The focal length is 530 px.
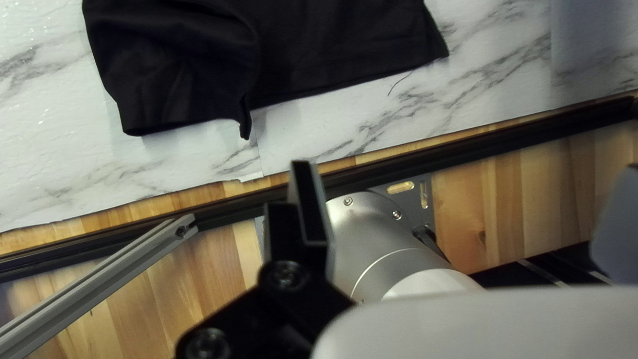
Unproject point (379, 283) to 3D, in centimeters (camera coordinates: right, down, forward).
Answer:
(4.4, 7.8, 40.8)

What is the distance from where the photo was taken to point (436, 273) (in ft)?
1.26

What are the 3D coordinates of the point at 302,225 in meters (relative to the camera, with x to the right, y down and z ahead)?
(-0.004, 0.010, 0.118)

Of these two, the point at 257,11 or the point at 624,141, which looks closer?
the point at 257,11

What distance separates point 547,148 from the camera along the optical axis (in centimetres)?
60.4

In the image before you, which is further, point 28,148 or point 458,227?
point 458,227

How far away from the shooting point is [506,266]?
0.64 m

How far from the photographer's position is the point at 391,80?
515 millimetres

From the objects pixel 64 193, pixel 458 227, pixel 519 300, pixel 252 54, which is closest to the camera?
pixel 519 300

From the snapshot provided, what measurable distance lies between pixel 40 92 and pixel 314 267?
39.3cm

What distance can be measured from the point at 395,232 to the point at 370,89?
14.3cm

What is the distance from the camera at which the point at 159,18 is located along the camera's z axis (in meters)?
0.41

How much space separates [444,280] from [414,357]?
0.31m

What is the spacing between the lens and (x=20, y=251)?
1.479 ft

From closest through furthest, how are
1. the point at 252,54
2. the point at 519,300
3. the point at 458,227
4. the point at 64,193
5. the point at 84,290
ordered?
1. the point at 519,300
2. the point at 84,290
3. the point at 252,54
4. the point at 64,193
5. the point at 458,227

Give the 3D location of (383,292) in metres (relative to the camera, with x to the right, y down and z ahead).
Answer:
(0.046, 0.083, 0.398)

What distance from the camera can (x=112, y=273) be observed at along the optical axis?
39.2 centimetres

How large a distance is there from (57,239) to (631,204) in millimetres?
450

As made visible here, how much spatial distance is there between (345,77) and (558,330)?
431 mm

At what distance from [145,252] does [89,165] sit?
9.7 cm

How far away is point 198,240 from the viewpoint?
0.50 m

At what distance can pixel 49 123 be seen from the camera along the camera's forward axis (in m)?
0.42

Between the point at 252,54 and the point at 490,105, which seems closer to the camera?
the point at 252,54
